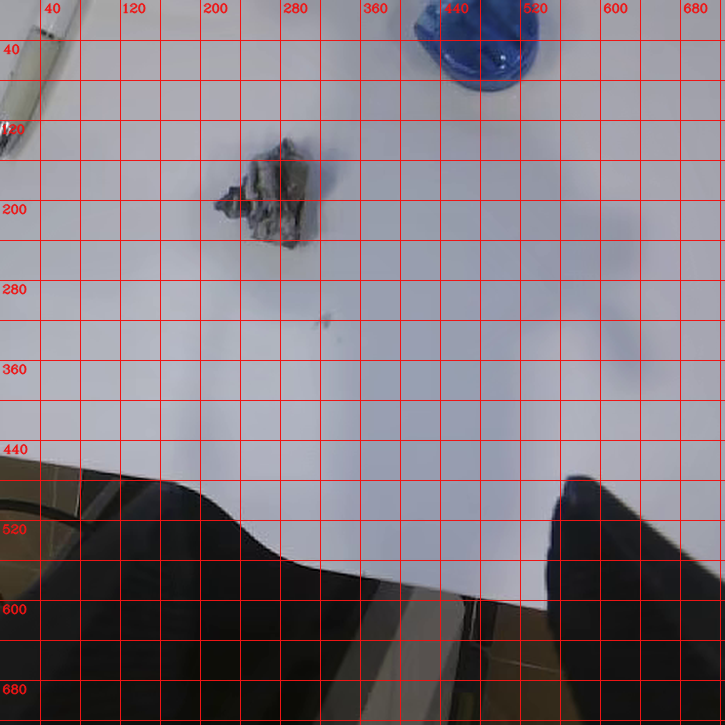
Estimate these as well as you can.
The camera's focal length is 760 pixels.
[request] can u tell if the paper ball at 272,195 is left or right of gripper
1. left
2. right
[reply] 1
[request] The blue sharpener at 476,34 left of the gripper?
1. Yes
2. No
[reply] 2
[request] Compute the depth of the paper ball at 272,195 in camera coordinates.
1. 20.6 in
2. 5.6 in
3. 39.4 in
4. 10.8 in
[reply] 4
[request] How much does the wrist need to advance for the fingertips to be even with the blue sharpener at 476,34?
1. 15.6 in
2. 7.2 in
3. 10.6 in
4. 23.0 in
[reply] 2
